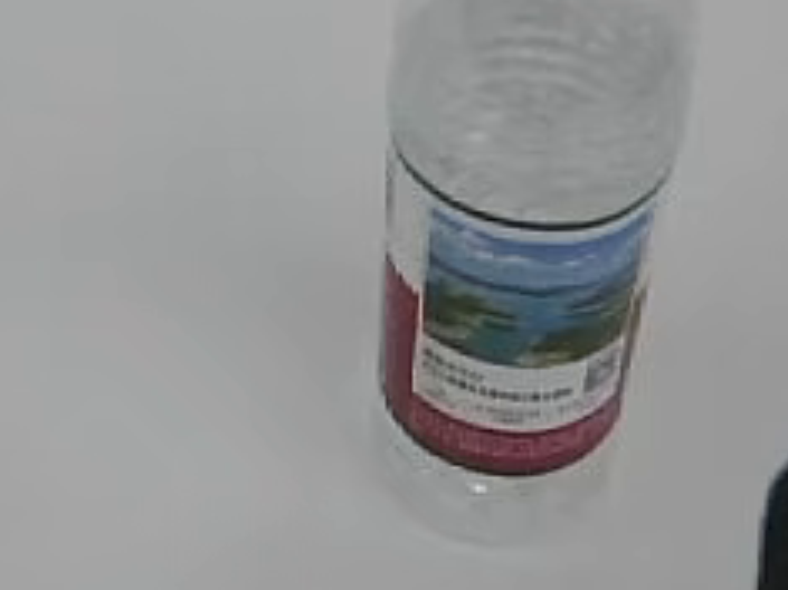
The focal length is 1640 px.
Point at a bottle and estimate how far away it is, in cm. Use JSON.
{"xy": [538, 105], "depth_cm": 32.5}
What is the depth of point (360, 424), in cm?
44.9
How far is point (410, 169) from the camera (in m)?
0.347
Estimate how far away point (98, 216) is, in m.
0.499
